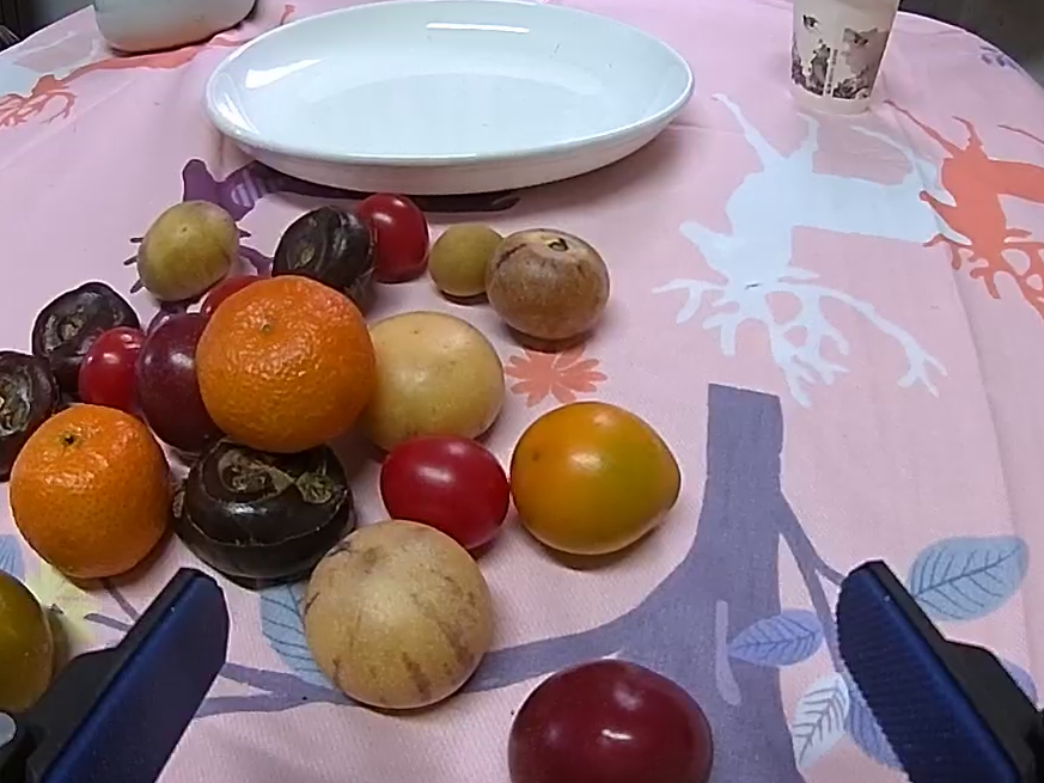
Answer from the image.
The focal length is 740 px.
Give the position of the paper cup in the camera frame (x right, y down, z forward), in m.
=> (0.178, -0.202, 0.360)
